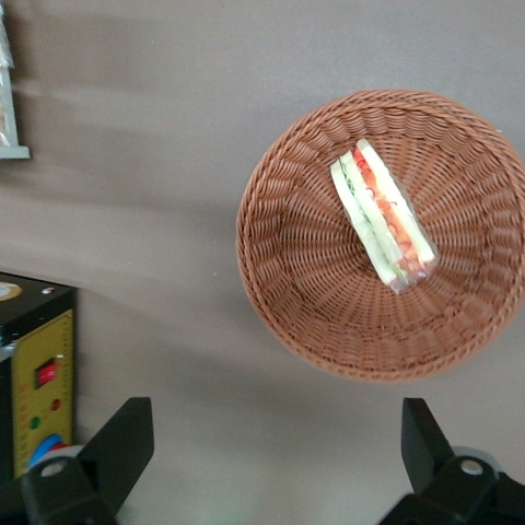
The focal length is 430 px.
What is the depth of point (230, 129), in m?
0.455
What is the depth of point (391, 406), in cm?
53.0
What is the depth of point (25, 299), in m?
0.463
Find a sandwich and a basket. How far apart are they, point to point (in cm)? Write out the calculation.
Sandwich: pixel (381, 216), depth ≈ 36.4 cm
Basket: pixel (288, 286), depth ≈ 47.9 cm
Difference in the image plane ≈ 10.8 cm
Depth difference = 47.9 - 36.4 = 11.5 cm
Total distance = √(difference in the image plane² + depth difference²) = √(10.8² + 11.5²) = 15.8 cm
